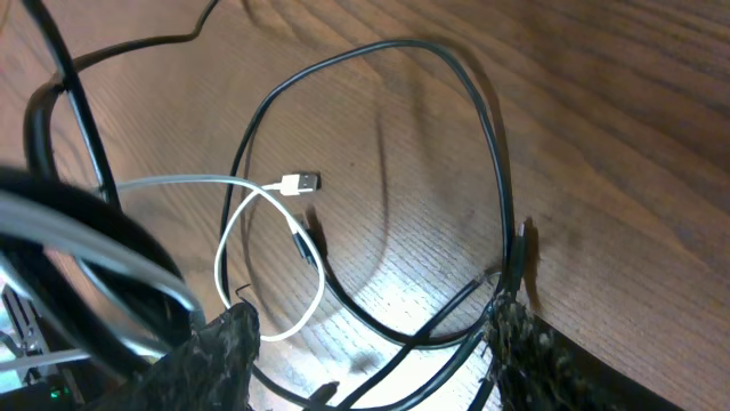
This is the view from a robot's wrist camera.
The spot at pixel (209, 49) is 0.0 centimetres above the table.
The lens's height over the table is 20.8 centimetres.
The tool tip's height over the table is 12.3 centimetres.
